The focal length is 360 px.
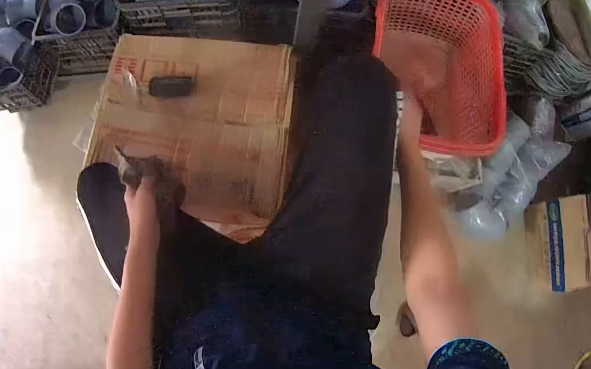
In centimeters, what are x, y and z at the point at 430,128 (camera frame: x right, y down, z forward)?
(37.7, -15.2, 93.1)

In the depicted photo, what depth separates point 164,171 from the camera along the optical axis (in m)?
0.600

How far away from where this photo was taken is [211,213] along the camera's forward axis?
0.785 m

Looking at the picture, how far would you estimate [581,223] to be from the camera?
36.38 inches

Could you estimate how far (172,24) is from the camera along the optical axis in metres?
0.884

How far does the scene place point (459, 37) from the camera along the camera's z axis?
88.5cm

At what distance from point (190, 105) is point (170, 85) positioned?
76 mm

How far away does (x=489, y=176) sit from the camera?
1049mm

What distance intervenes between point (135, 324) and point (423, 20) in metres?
0.975

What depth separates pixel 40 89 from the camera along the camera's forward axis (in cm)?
92.6

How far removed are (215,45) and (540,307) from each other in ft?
4.666

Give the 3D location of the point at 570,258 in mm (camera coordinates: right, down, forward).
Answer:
(931, 259, 915)

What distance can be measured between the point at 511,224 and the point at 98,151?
4.187ft

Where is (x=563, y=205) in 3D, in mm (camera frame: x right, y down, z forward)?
(909, 81, 951)

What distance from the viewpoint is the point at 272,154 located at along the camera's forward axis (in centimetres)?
82.0

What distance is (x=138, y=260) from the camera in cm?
48.7
